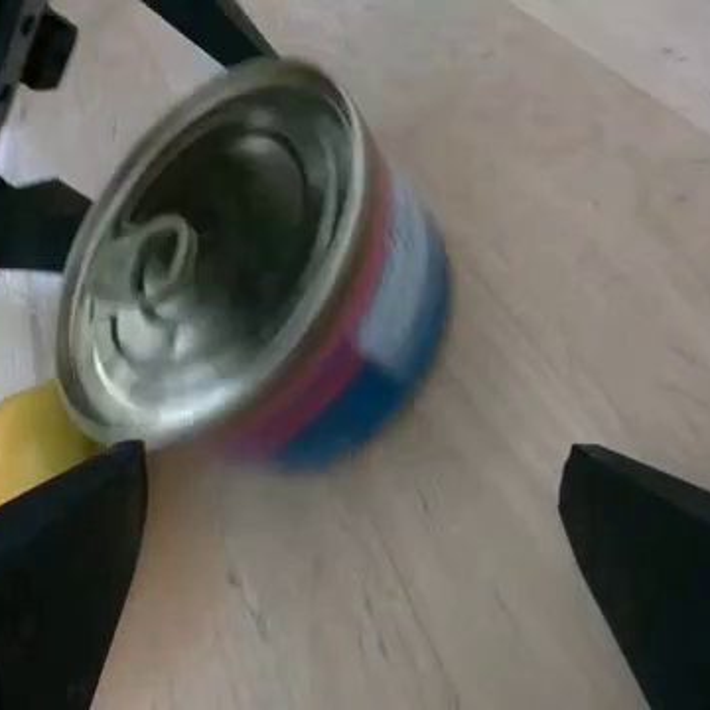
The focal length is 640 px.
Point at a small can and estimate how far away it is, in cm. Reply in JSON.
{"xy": [255, 296], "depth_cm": 11.9}
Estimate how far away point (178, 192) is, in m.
0.146
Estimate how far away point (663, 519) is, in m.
0.080
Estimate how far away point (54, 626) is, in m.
0.073
